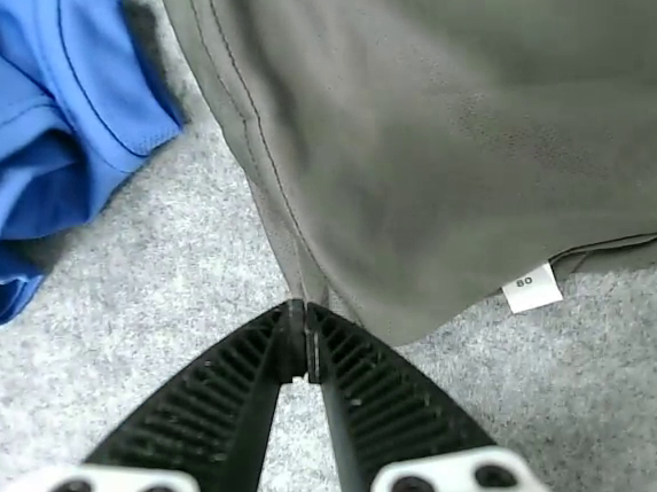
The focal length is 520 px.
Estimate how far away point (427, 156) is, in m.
0.159
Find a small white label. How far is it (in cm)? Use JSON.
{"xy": [526, 290], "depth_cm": 17.1}
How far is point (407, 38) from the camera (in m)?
0.153
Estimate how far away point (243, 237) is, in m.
0.174
